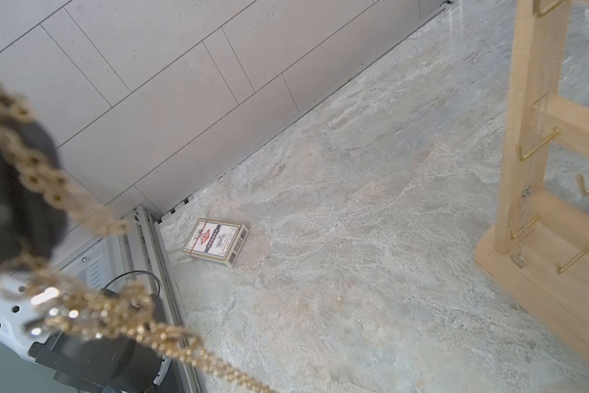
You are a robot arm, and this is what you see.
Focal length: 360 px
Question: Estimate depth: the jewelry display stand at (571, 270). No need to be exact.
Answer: Close to 11 in.

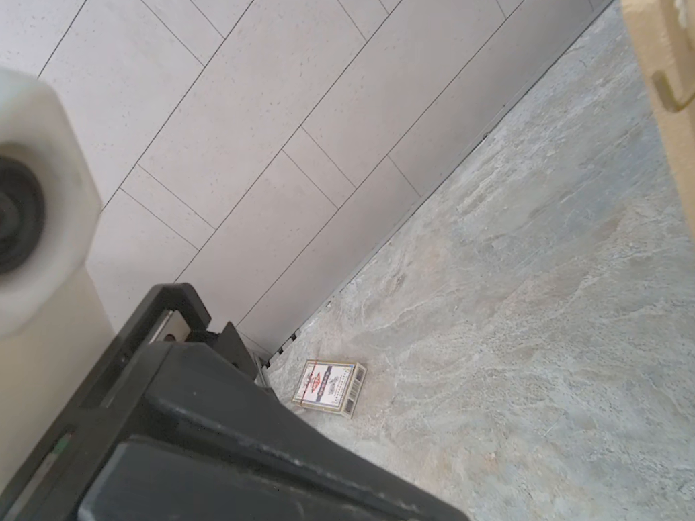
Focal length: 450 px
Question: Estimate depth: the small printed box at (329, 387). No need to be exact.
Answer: Close to 22 in.

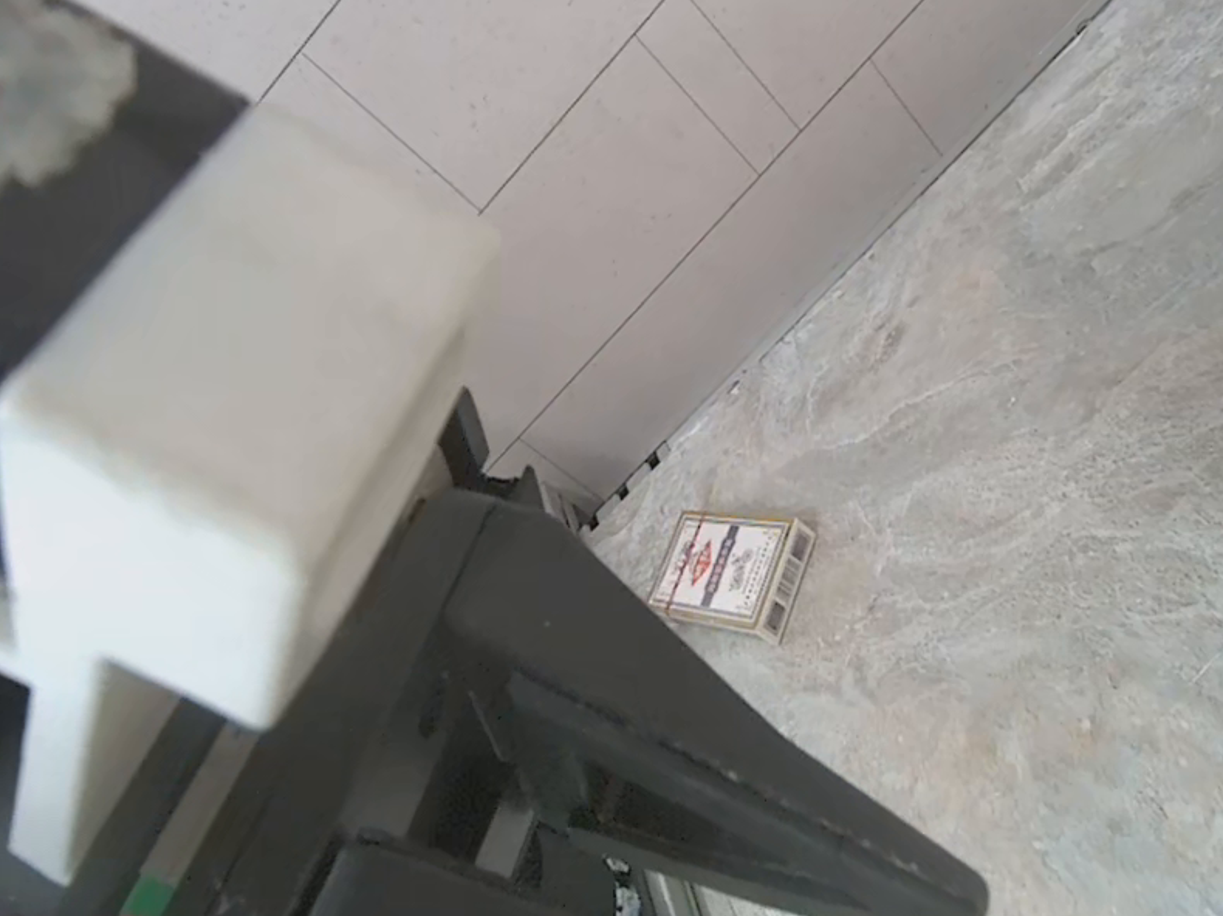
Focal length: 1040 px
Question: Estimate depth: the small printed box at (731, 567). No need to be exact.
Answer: Close to 22 in.

